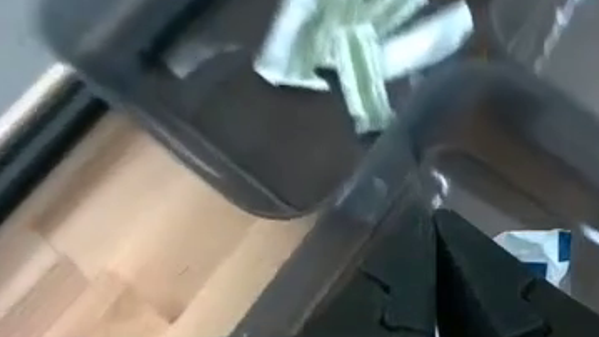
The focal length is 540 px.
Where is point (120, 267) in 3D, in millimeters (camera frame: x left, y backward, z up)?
(83, -277, -47)

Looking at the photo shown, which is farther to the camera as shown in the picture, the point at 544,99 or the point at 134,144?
the point at 134,144

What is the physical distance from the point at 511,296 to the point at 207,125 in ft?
0.761

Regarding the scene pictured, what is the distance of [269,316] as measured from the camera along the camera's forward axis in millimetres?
258

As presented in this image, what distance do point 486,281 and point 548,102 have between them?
0.133 m

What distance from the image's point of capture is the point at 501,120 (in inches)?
10.05

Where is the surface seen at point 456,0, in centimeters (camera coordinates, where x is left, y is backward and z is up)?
(-8.3, -27.4, 8.9)

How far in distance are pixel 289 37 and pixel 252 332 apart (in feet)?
0.475

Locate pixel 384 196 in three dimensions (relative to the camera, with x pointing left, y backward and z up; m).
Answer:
(-0.041, -0.259, -0.013)

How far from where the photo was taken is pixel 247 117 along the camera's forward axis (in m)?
0.281

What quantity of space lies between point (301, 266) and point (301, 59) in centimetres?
10.3

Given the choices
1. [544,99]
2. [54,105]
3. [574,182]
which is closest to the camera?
[544,99]

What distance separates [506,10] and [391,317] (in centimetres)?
17.5

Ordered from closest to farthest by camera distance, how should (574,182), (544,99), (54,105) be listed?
(544,99) < (574,182) < (54,105)

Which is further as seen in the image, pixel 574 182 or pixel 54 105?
pixel 54 105

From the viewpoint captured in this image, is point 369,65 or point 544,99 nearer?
point 544,99

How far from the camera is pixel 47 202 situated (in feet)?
0.954

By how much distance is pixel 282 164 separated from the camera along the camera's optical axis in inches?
10.74

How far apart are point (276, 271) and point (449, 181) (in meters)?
0.093

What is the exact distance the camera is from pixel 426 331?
2.40 inches

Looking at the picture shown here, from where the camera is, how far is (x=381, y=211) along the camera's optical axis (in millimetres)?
260

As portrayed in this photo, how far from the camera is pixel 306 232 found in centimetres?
26.3

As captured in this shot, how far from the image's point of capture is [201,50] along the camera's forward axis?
29.3 cm
